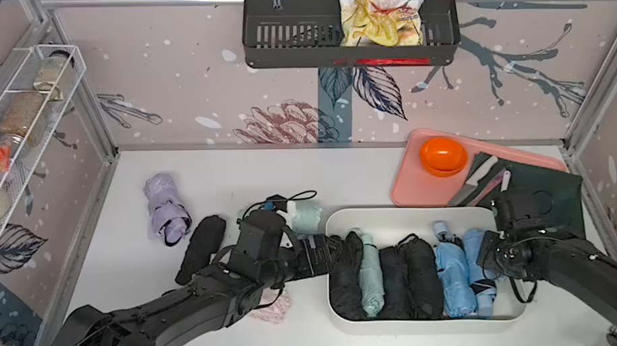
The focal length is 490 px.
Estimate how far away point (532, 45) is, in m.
1.095
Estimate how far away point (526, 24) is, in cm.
105.4
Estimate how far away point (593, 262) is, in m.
0.592
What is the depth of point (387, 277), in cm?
93.6
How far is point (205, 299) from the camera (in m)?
0.601
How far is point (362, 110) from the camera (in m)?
1.211
